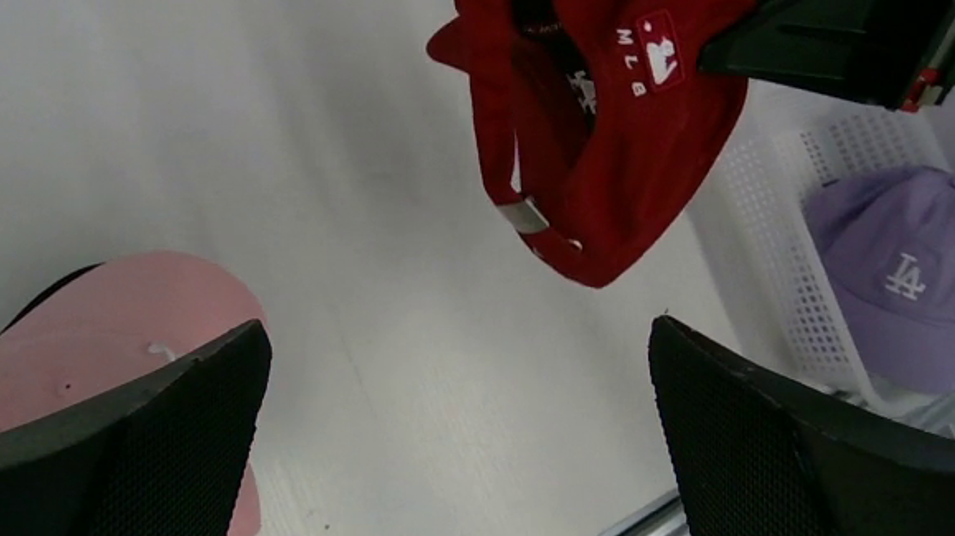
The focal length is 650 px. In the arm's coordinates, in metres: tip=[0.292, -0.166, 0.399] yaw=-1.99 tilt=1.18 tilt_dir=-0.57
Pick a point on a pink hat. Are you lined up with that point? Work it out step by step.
Pink hat: pixel (122, 320)
Where the gripper would land if lowered straight down: (283, 394)
Offset right in the picture ~ -0.099 m
Offset up in the picture ~ 0.029 m
Picture right, in the arm's axes = (cos(yaw), sin(yaw)) = (cos(-1.99), sin(-1.99)) = (-0.407, -0.913)
Picture up, in the arm's axes = (-sin(yaw), cos(yaw)) = (0.913, -0.407)
Move = offset right * picture right + offset up * picture up = -0.099 * (-0.407, -0.913) + 0.029 * (0.913, -0.407) = (0.067, 0.079) m
New position = tip + move = (0.292, -0.166) + (0.067, 0.079) = (0.359, -0.087) m
Distance to move = sqrt(0.067**2 + 0.079**2) = 0.104 m
Lined up (within 0.02 m)? 0.104 >= 0.02, so no
